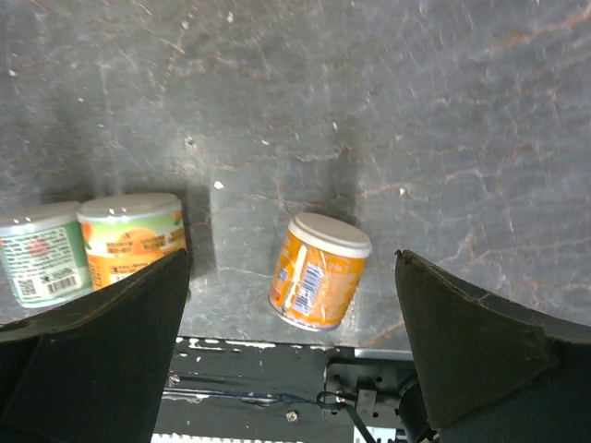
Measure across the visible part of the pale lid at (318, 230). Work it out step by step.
True size ≈ 6.3 cm
Edge pixels: (290, 221), (370, 248)
Size in pixels = √((370 - 290)² + (248 - 221)²) = 84 px
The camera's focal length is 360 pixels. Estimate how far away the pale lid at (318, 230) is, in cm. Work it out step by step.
Distance from the camera = focal length · true size / size in pixels = 360 · 6.3 / 84 = 27.0 cm
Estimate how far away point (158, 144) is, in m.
0.308
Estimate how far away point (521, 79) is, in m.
0.282
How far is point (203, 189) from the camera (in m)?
0.316
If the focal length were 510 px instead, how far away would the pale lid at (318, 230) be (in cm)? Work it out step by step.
Distance from the camera = focal length · true size / size in pixels = 510 · 6.3 / 84 = 38.2 cm
